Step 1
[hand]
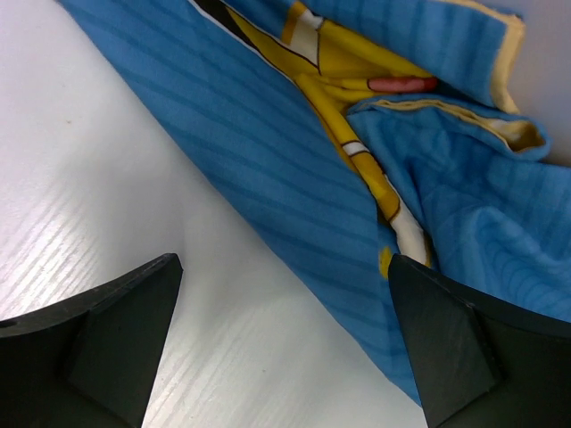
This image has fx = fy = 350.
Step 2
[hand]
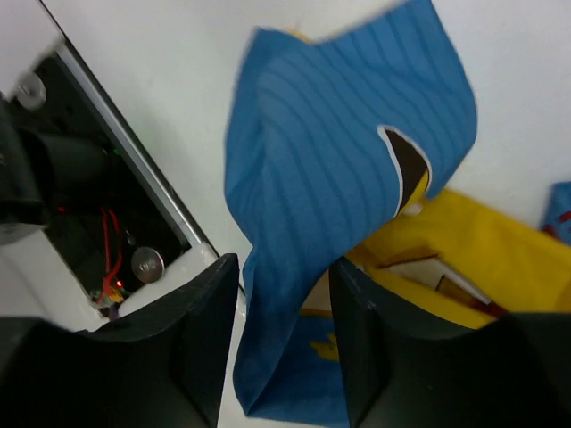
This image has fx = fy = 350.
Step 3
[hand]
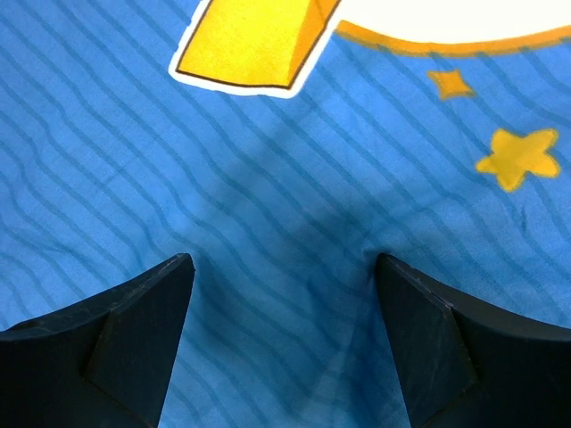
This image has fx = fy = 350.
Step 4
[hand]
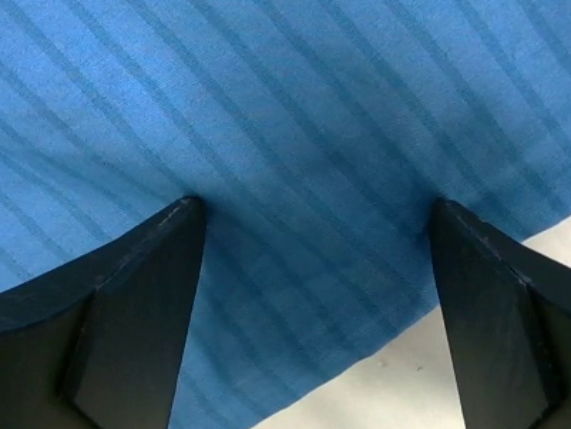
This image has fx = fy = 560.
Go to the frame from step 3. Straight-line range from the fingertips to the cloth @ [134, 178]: 7.4 centimeters.
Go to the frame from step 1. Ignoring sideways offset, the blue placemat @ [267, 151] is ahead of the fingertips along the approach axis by 3.4 centimeters.
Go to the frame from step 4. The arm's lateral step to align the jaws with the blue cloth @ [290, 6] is 0.6 centimeters to the left.
